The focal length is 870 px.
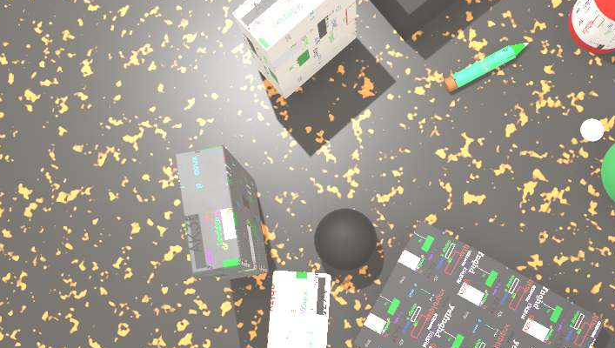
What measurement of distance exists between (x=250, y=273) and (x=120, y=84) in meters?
0.231

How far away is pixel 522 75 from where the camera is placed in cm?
82.2

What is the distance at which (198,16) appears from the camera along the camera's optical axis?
2.790 feet

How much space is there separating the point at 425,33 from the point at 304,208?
0.205 meters

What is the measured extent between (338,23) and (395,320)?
26.6 centimetres

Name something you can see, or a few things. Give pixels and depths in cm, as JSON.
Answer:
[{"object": "card", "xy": [298, 319], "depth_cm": 80.2}, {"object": "box", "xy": [299, 22], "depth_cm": 67.1}, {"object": "book", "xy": [472, 317], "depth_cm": 76.3}]

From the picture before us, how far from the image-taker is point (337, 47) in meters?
0.816

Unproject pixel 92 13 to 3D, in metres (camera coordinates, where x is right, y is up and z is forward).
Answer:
(-0.211, 0.158, 0.857)

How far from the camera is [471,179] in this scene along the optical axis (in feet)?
2.660

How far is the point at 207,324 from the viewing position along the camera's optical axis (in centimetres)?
80.7

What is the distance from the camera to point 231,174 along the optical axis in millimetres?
662

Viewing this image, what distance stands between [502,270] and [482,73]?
18.6 cm

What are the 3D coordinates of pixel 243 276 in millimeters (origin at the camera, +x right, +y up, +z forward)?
(-58, -93, 792)

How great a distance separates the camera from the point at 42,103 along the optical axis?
2.781ft

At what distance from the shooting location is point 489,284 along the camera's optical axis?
0.766 meters
